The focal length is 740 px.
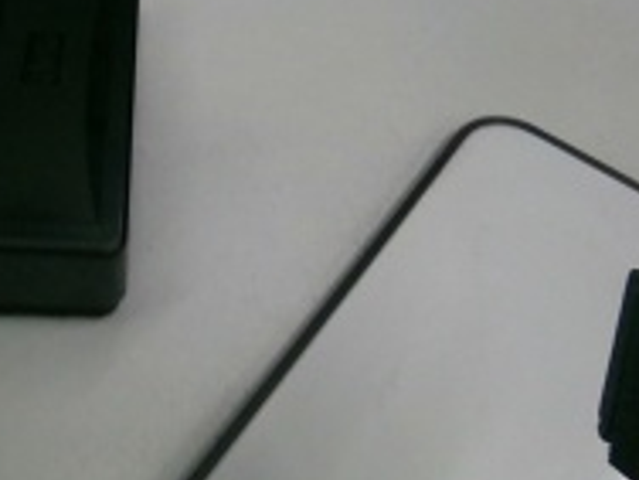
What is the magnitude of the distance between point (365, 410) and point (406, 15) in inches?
6.22

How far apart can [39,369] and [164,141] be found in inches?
3.22

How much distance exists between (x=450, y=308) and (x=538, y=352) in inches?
0.96

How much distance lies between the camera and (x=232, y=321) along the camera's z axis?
19.1 centimetres

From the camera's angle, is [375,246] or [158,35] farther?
[158,35]

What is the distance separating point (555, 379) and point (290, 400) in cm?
6.9

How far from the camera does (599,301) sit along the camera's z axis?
0.218 m

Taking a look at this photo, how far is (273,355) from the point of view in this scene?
188 millimetres

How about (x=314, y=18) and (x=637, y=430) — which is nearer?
(x=637, y=430)

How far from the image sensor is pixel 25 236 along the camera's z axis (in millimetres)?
158

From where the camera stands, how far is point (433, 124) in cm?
25.0

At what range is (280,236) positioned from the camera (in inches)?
8.26

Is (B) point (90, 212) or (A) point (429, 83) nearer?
(B) point (90, 212)

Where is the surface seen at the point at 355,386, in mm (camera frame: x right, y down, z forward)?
(8, 36, 184)

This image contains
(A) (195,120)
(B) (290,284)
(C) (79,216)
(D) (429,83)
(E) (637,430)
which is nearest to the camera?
(E) (637,430)

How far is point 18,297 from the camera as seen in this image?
6.68 inches

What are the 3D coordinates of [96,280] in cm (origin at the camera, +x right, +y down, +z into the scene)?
(-5.3, 1.0, 16.9)

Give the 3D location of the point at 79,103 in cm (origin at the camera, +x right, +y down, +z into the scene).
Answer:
(-6.1, -3.5, 18.3)

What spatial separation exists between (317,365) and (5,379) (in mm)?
76

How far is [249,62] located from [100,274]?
0.108 m

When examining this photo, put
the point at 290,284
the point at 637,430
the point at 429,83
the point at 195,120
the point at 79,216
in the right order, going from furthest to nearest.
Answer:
the point at 429,83 → the point at 195,120 → the point at 290,284 → the point at 79,216 → the point at 637,430

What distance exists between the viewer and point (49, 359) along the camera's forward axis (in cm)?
17.2

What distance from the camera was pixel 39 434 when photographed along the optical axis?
161 millimetres
